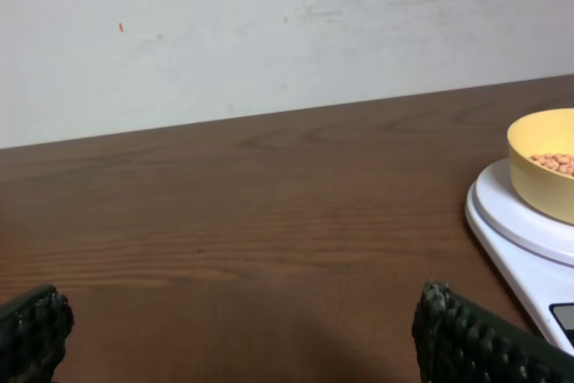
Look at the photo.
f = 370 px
> Sideways distance, fingertips to the bowl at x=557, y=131? In m, please.
0.270m right
> What's the distance to the bowl from the camera position? In m, please.
0.316m
> distance from camera to the scale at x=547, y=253? In m, please.
0.256m
> Is the gripper currently to the right of the scale, so that it must move left? True or false?
false
